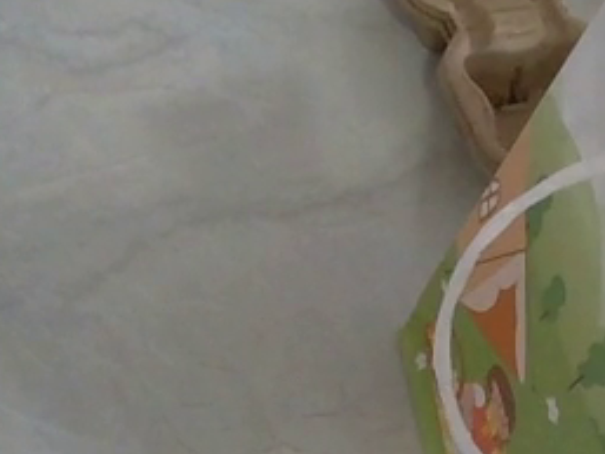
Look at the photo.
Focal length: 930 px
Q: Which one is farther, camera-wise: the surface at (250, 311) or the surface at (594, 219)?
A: The surface at (250, 311)
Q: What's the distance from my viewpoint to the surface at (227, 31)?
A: 52.7cm
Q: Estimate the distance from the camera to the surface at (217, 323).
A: 43.9cm
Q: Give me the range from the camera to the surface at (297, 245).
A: 46.5cm
